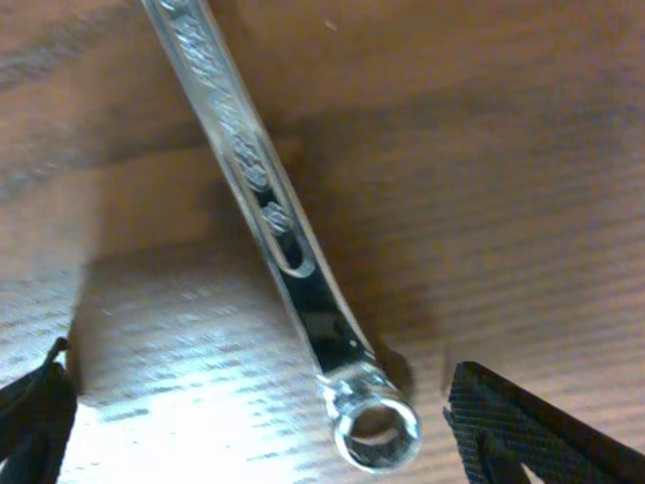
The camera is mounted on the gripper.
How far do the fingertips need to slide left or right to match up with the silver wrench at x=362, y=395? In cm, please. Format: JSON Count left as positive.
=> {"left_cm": -2.2}
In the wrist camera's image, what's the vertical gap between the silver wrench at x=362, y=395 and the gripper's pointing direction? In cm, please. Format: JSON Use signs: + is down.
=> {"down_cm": -0.4}
